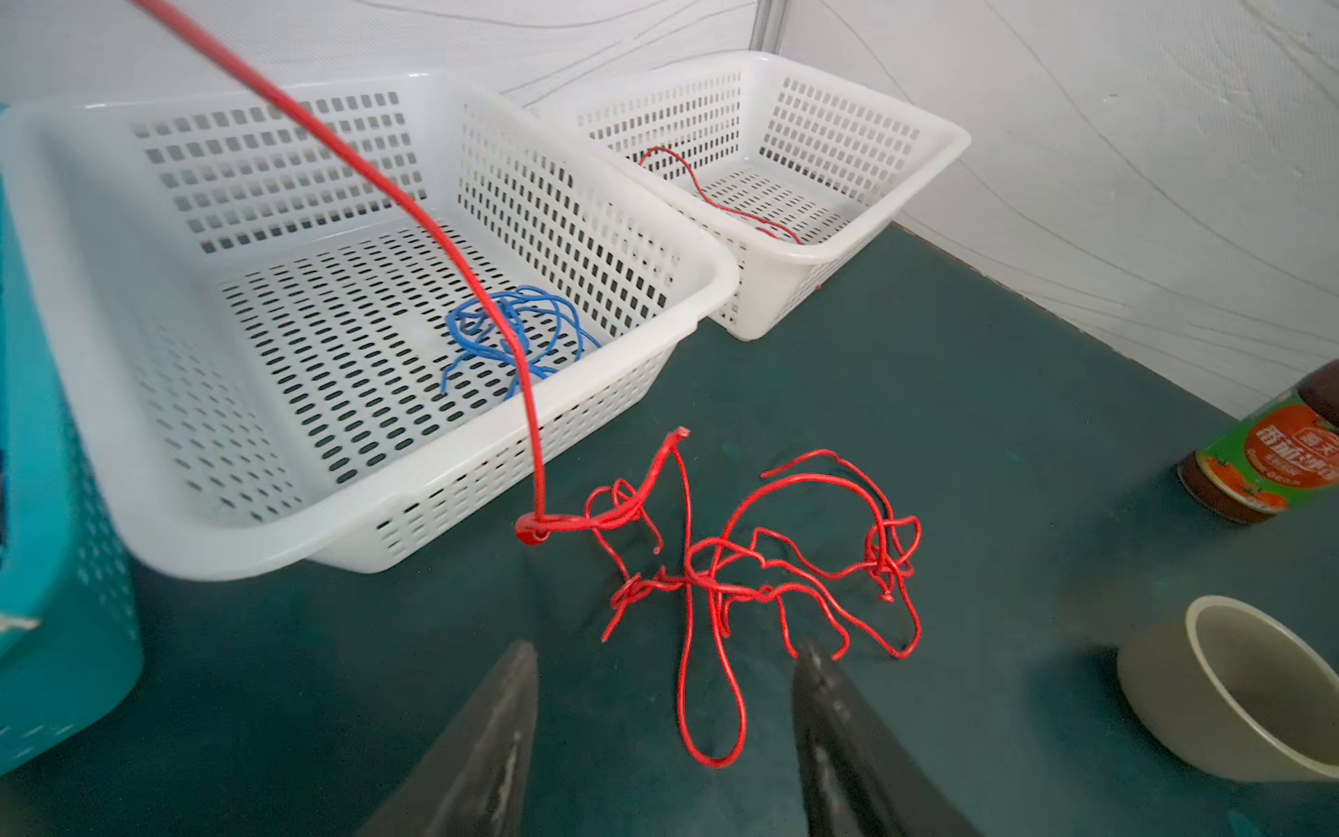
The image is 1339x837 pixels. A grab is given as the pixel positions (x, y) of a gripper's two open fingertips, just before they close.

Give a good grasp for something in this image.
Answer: [[718, 650], [734, 538]]

